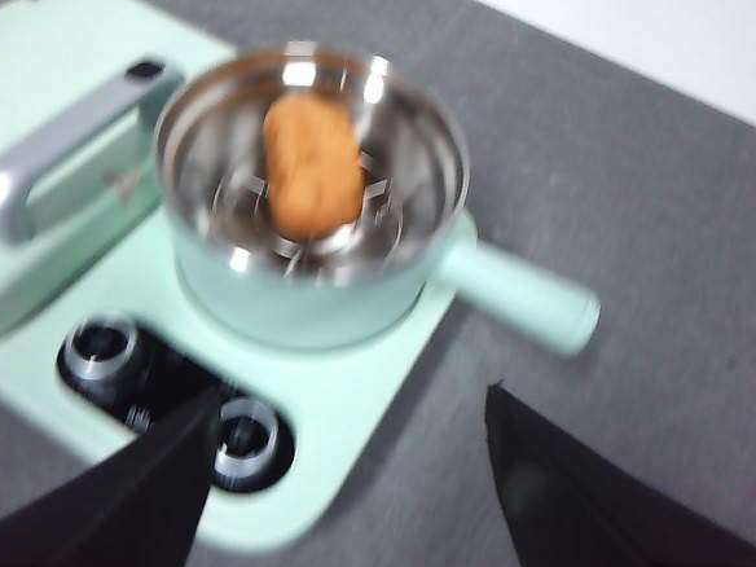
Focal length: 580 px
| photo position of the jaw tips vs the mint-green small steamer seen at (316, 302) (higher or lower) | Lower. |
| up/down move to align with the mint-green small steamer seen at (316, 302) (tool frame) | Down: 4.1 cm. |
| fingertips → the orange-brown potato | 18.4 cm. |
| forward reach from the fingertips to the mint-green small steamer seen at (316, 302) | 14.2 cm. |
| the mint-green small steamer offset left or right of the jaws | Left: 1.7 cm. |
